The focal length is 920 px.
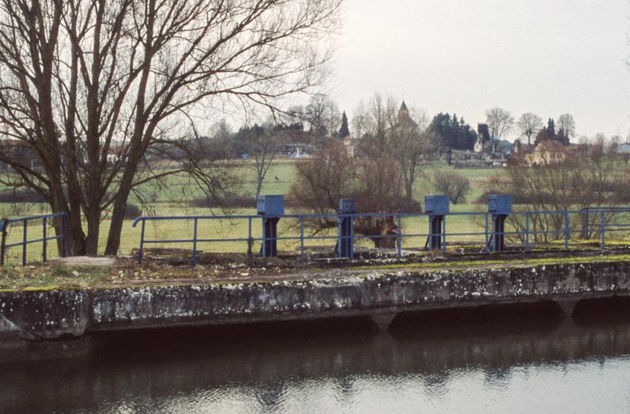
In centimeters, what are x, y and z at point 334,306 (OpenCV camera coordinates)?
(30, 153, 1411)

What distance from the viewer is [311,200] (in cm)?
3394

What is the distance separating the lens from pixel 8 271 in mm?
14392

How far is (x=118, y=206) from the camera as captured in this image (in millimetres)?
19274

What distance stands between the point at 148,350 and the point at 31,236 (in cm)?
1337

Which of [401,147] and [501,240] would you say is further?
[401,147]

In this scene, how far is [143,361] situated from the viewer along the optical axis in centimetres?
1276

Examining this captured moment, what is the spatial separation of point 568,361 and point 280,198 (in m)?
6.39

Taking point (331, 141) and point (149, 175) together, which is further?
point (331, 141)

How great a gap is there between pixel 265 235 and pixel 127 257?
2557 mm

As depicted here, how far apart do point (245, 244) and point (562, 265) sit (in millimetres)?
16706

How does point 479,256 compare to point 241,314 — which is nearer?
point 241,314

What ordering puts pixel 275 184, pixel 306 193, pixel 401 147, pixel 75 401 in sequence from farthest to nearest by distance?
pixel 275 184 → pixel 401 147 → pixel 306 193 → pixel 75 401

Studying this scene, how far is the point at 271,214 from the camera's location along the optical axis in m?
17.3

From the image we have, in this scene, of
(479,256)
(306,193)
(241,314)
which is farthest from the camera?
(306,193)

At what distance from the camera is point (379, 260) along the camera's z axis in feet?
56.5

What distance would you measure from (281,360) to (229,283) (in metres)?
1.41

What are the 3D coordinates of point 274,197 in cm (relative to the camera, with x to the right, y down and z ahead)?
(-76, -17, 1734)

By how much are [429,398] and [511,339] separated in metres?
3.98

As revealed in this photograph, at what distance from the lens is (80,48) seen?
61.9ft

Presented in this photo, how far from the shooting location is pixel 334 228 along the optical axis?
2894 cm

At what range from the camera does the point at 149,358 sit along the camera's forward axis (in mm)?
12975

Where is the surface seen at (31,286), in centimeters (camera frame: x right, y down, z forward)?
(-384, 107, 1285)
